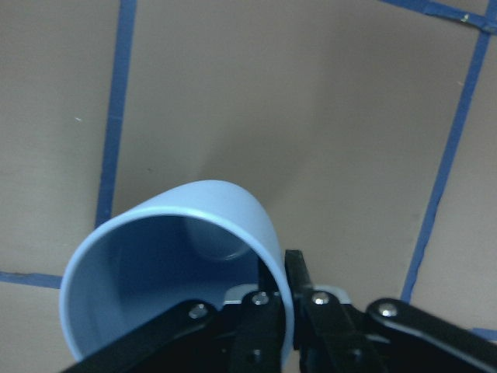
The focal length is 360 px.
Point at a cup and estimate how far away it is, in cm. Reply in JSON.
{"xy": [192, 242], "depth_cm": 22.8}
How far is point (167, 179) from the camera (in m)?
0.248
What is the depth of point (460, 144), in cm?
27.3
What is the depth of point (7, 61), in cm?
22.0
